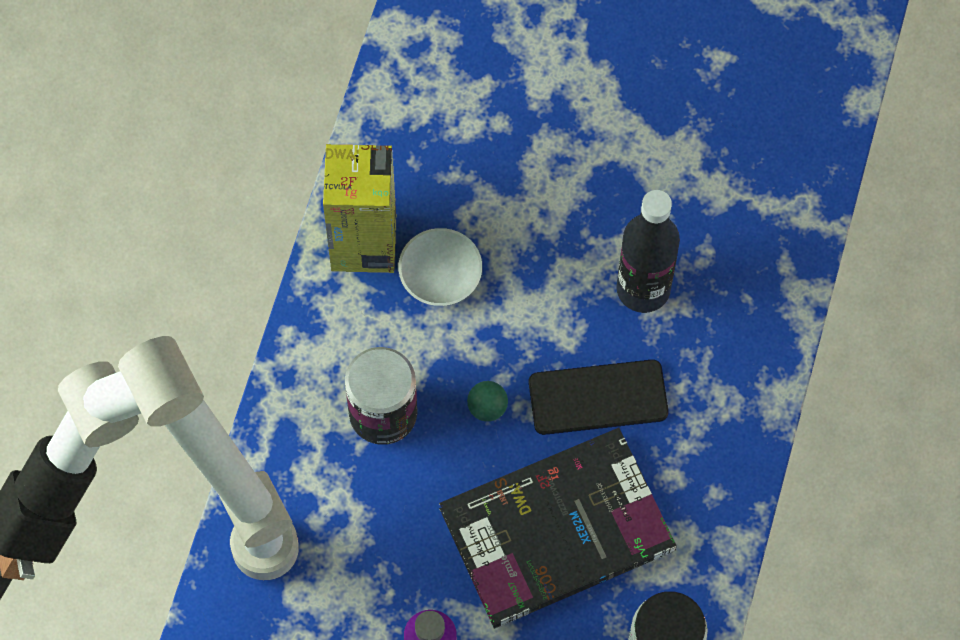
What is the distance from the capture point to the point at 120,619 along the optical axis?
12.523ft

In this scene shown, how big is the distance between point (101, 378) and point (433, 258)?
64.6 centimetres

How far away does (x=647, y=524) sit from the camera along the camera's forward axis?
290.7 cm

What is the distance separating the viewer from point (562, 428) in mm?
2958

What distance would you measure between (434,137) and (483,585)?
0.529 m

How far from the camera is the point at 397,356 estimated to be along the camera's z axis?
9.443ft

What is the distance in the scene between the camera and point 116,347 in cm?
396.3

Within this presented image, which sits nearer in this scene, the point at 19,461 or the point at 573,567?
the point at 573,567

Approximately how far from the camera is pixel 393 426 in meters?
2.905

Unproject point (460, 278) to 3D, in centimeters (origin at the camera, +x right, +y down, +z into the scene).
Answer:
(-2.1, -4.6, 302.5)

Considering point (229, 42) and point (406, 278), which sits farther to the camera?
point (229, 42)

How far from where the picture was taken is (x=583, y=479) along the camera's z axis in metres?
2.925

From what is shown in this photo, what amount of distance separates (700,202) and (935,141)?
111.8 cm

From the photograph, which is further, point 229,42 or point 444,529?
point 229,42

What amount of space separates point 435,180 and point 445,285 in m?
0.129

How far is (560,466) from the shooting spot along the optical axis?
2.930m

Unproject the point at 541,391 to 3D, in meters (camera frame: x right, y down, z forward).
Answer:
(0.067, 0.077, 2.973)

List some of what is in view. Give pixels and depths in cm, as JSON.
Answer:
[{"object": "bottle", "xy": [648, 255], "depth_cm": 287.6}, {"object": "book", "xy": [557, 527], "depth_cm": 290.5}]
